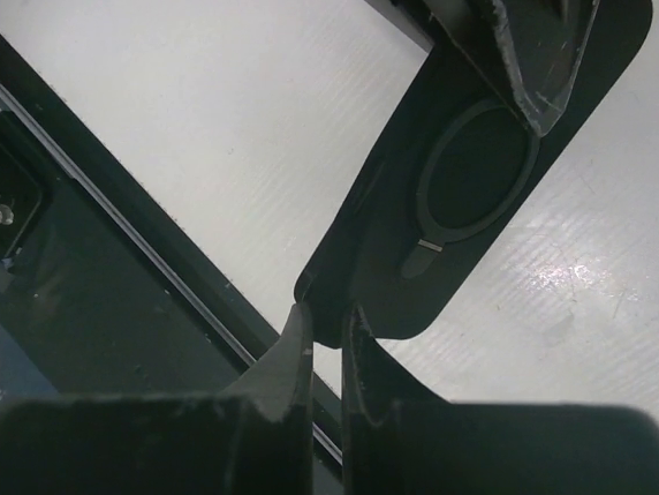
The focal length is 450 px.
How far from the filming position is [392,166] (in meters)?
0.141

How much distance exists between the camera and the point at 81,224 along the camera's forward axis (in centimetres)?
28.9

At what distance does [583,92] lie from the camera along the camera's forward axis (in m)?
0.159

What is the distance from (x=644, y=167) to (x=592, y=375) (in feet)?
0.330

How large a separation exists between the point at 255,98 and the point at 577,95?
6.13 inches

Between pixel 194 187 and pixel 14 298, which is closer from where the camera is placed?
pixel 194 187

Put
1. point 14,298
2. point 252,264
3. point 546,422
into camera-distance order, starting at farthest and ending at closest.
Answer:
point 14,298 > point 252,264 > point 546,422

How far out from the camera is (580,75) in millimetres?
156

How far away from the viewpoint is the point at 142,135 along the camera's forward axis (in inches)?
10.56

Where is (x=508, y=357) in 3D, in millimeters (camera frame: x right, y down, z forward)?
(92, 56, 227)

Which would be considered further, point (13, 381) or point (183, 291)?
point (13, 381)

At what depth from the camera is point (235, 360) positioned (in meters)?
0.274

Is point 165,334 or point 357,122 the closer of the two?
point 357,122

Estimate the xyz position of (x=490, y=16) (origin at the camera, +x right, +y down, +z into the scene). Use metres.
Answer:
(0.033, -0.048, 0.094)

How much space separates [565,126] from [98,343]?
29.9 centimetres

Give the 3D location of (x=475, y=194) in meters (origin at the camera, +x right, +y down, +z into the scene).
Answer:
(0.052, -0.019, 0.161)

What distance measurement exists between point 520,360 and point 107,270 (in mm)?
252

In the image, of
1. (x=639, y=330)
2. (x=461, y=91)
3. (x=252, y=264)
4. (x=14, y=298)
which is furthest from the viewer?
(x=14, y=298)

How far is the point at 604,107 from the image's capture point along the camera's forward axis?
0.197 metres

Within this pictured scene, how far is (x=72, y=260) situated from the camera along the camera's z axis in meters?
0.296

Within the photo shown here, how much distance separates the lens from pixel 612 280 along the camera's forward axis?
0.680ft

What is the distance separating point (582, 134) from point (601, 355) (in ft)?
0.348

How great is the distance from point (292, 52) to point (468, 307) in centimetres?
15.9
